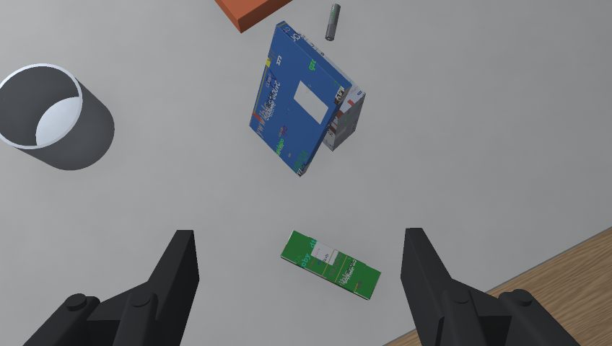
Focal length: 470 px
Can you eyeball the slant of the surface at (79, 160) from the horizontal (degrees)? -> about 90°
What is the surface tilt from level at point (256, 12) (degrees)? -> about 89°
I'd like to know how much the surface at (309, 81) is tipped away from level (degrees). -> about 69°
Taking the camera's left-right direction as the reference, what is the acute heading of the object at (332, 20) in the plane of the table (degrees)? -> about 79°
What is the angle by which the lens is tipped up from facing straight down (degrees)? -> about 15°
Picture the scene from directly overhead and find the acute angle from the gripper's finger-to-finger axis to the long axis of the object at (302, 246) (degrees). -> about 26°
